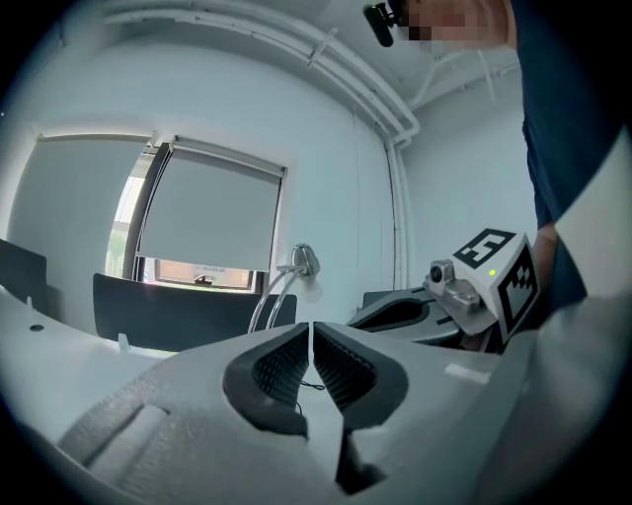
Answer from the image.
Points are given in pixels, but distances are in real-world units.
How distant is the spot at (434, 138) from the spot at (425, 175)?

approx. 1.8 feet

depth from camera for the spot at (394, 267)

approx. 4.3 feet

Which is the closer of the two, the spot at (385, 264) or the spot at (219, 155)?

the spot at (219, 155)

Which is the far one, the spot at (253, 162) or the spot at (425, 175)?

the spot at (425, 175)

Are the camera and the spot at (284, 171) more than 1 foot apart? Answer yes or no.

yes

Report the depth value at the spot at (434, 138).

approx. 4.1 feet

